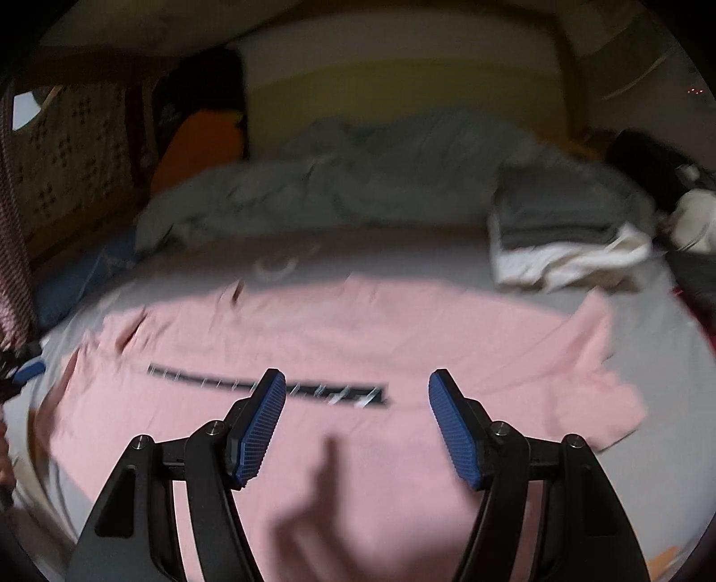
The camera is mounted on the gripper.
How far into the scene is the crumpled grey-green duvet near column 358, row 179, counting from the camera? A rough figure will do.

approx. 57 centimeters

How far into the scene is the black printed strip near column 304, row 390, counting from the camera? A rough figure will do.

approx. 19 centimeters

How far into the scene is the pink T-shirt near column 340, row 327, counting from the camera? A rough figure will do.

approx. 24 centimeters

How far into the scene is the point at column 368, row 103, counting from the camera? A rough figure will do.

approx. 87 centimeters

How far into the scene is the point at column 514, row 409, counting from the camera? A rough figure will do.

approx. 15 centimeters

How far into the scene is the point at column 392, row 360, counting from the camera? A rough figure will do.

approx. 21 centimeters

